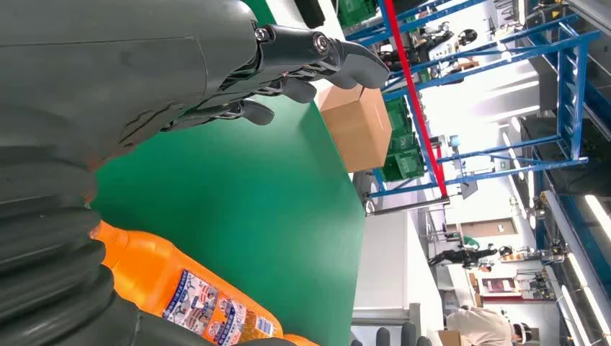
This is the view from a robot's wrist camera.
Estimate the distance from the camera to the surface at column 154, row 143. Use a full sentence.
Seen from the camera, the surface at column 154, row 143 lies at a depth of 353 mm.
